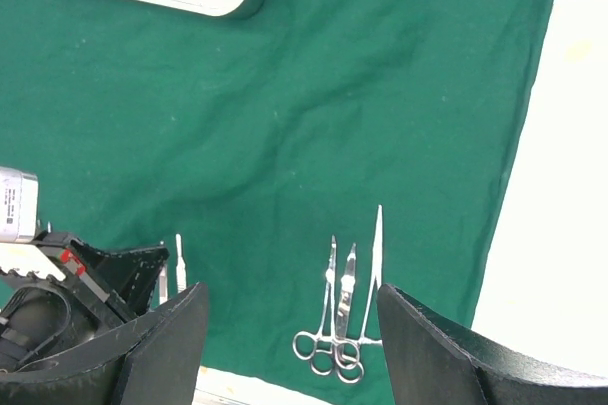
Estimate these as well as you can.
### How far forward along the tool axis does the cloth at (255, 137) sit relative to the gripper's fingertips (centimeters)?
Around 21 centimeters.

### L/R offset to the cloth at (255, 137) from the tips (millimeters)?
Left: 34 millimeters.

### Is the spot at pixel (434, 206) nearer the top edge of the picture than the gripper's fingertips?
Yes.

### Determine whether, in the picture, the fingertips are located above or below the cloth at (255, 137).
Below.

